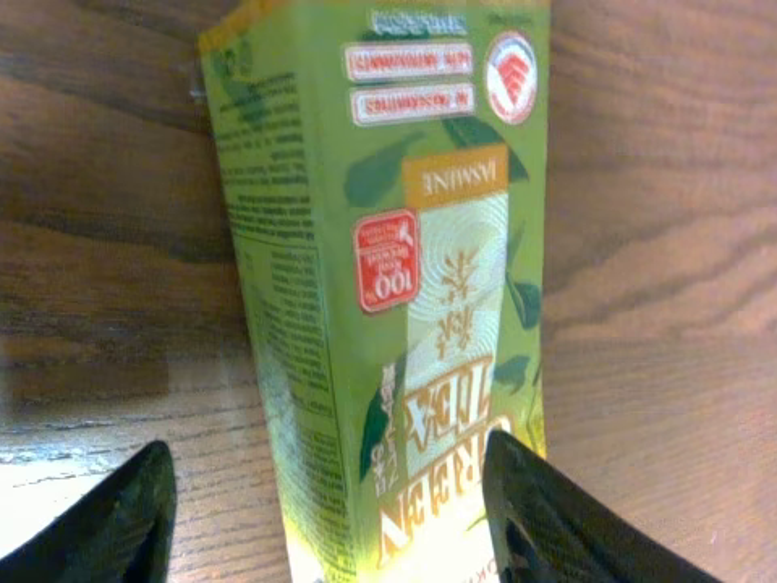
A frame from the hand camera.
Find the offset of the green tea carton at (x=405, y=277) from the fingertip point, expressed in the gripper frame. 14 millimetres to the right / 37 millimetres up / 7 millimetres forward
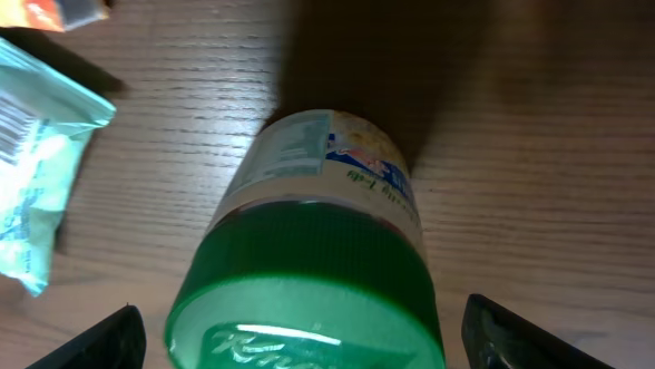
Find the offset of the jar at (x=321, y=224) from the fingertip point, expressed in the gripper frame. 6 millimetres to the right / 33 millimetres up / 2 millimetres back
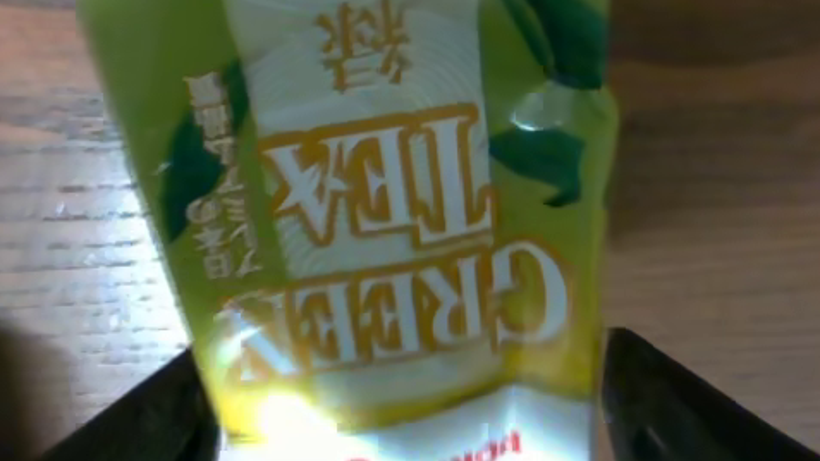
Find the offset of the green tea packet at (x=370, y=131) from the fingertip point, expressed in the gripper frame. 3 millimetres to the left / 49 millimetres up / 11 millimetres back
